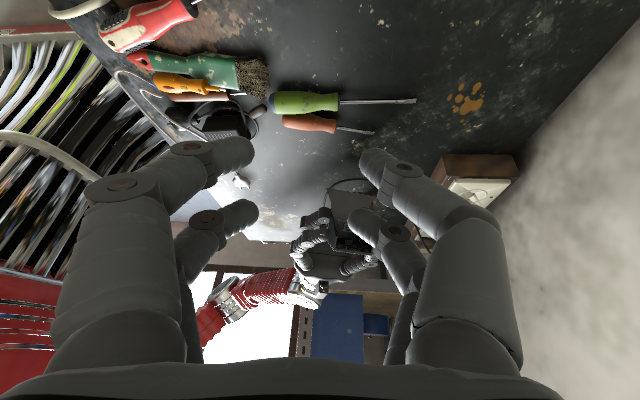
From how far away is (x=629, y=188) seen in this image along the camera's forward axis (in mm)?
246

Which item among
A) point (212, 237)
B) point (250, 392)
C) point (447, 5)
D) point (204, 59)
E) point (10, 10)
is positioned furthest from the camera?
point (10, 10)

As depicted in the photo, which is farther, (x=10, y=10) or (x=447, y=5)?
(x=10, y=10)

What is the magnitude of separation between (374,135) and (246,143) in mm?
307

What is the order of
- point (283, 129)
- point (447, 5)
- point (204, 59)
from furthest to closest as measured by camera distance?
point (283, 129)
point (204, 59)
point (447, 5)

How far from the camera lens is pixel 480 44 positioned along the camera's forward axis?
266mm

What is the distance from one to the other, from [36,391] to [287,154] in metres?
0.428

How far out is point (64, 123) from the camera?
1.488ft

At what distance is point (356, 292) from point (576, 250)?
1.893 ft

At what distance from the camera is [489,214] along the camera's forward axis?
0.258 feet

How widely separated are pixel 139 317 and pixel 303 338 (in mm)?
777

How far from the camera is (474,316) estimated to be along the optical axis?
46 millimetres

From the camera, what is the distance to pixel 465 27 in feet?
0.831

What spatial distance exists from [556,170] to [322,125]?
12.65 inches

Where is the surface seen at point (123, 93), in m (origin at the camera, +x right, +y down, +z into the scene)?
(-0.421, -0.228, 0.529)

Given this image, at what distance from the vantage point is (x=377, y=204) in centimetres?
57.2

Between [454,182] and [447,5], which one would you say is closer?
[447,5]

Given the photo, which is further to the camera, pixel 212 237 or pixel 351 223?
pixel 351 223

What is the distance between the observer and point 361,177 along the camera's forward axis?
48.6cm

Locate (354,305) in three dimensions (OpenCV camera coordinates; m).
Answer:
(0.112, 0.342, 0.800)

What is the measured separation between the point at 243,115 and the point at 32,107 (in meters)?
0.399

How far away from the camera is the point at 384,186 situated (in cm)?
10.6

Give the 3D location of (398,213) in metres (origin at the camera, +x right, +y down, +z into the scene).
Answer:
(0.191, 0.033, 0.602)
